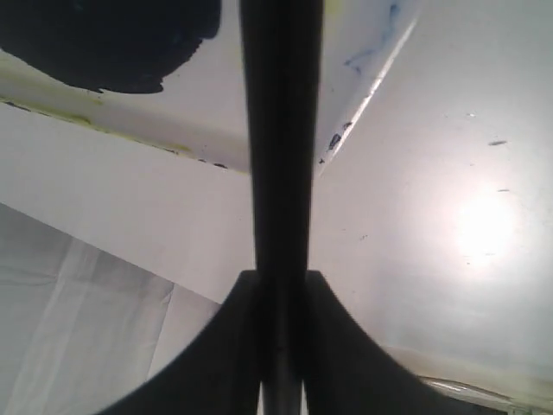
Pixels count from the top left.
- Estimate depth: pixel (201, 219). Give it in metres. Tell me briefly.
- 0.365 m, roughly.
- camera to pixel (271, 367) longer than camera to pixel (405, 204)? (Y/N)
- N
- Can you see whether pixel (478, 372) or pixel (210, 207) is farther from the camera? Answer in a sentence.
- Pixel (478, 372) sits farther back.
